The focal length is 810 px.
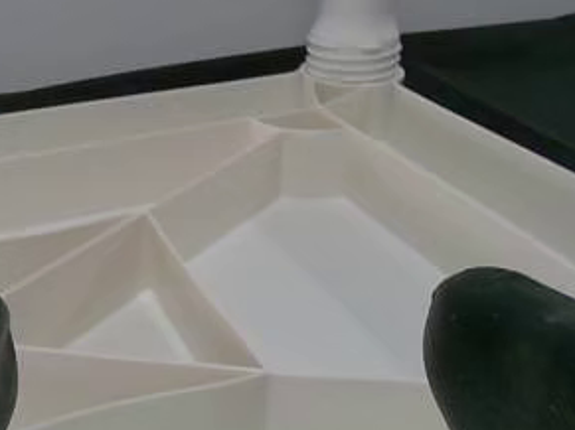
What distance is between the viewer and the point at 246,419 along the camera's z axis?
0.214 metres

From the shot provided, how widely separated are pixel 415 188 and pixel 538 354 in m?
0.272

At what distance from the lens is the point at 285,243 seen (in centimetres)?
35.3

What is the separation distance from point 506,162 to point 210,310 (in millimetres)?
156

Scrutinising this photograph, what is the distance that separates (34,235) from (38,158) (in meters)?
0.059

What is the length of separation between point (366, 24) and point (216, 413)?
30.3cm

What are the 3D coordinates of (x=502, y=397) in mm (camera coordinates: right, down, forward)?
(22, 19, 88)

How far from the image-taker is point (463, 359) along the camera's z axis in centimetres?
9.7

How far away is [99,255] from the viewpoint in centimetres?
28.4

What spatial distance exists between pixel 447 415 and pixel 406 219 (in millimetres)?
253

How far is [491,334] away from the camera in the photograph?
9.0 centimetres

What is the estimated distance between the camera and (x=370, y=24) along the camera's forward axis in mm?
462

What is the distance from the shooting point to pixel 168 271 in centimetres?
29.4

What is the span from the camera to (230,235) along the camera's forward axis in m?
0.358

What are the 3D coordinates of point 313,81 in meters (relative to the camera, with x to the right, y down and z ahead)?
(0.012, -0.072, 0.452)

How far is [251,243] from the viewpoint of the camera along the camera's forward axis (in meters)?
0.351

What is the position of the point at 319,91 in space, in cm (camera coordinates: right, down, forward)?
(1.6, -6.7, 45.3)
